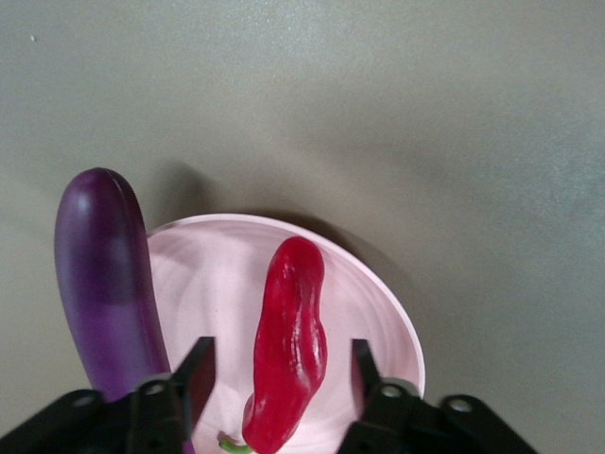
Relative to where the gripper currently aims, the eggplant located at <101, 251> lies 0.074 m left and 0.055 m up.
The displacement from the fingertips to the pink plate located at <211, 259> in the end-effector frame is 0.045 m left, 0.041 m up and 0.053 m forward.
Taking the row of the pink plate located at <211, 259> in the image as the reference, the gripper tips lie below it.
